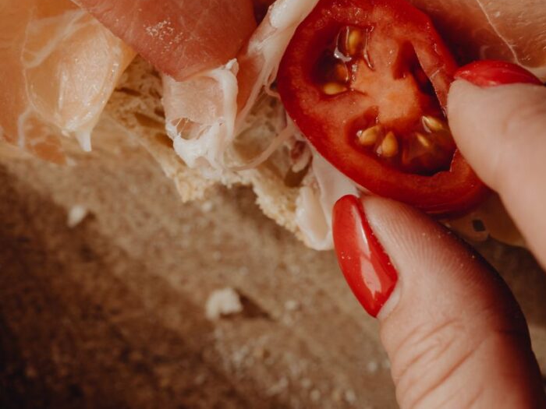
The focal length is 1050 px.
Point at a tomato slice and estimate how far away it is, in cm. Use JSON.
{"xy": [377, 100], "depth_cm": 18.6}
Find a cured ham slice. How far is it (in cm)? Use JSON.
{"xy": [460, 5], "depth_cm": 19.3}
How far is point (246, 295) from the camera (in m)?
0.241
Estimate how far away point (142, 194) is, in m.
0.238
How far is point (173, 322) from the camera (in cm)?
24.3
